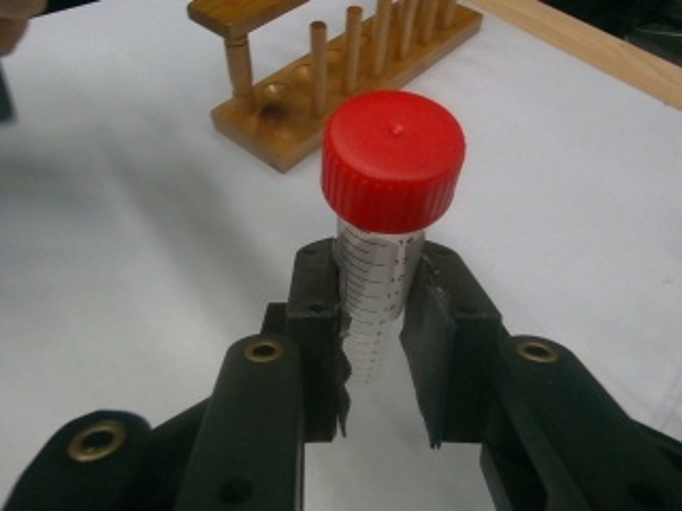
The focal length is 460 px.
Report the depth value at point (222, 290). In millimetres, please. 237 mm.
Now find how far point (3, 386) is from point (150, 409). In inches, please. roughly 3 in
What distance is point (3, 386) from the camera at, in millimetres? Approximately 201 mm.
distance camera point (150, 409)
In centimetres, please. Looks like 20 cm.
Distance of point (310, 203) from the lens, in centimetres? Roughly 28 cm from the viewpoint.
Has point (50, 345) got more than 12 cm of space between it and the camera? Yep
